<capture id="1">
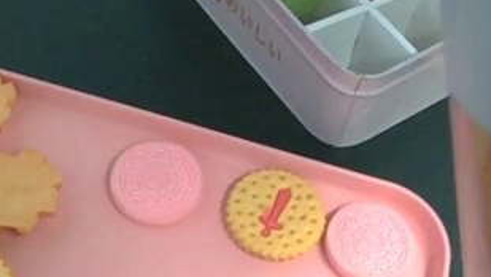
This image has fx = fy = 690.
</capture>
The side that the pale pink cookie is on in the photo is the left.
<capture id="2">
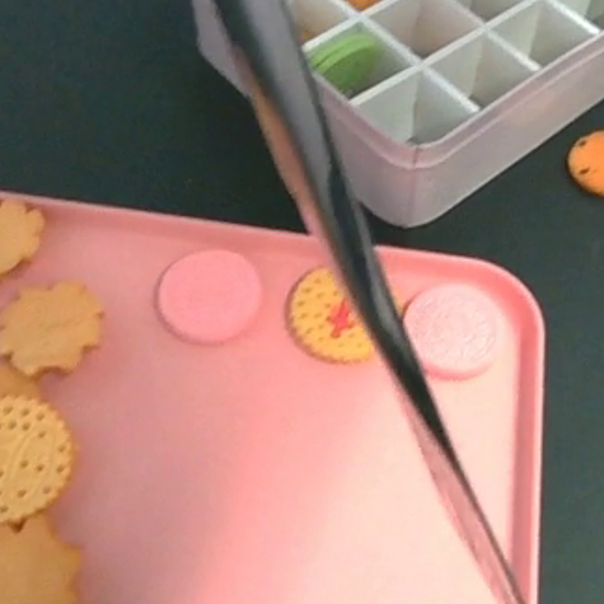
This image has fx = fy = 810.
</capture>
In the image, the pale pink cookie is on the left.
